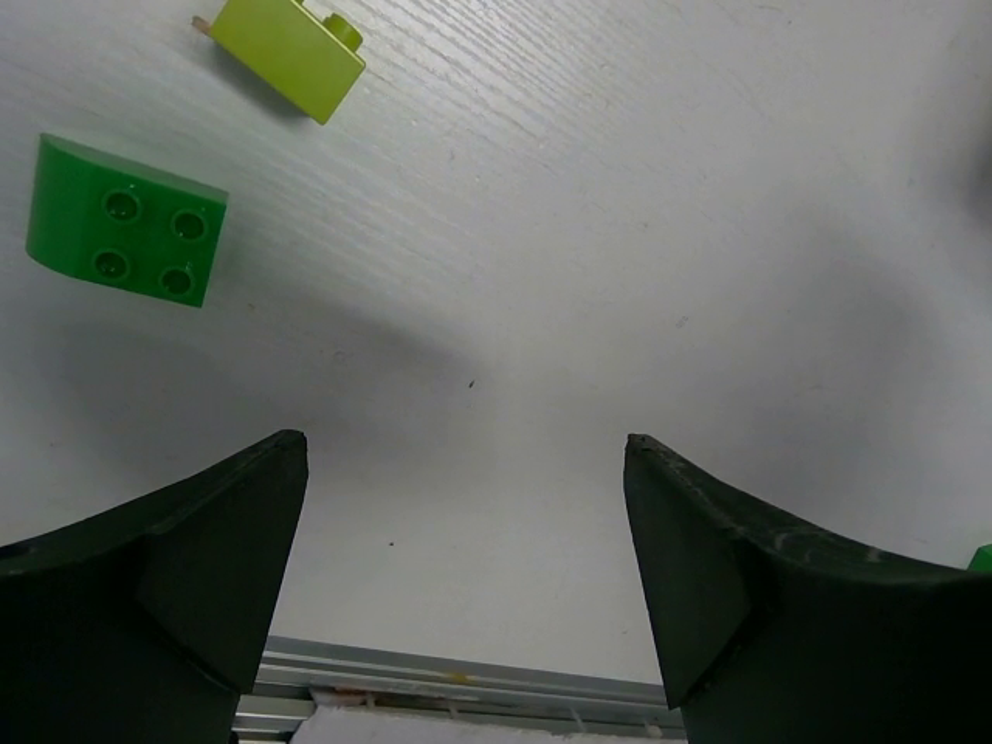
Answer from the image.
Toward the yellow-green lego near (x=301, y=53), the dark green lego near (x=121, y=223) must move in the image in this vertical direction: up.
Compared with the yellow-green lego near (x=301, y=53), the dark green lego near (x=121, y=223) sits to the left in the photo.
